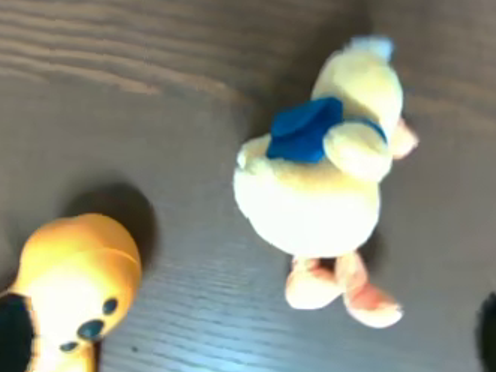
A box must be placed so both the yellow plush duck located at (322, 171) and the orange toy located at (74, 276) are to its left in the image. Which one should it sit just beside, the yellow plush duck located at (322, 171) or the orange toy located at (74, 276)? The yellow plush duck
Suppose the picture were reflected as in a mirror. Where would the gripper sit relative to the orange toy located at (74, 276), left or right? Left
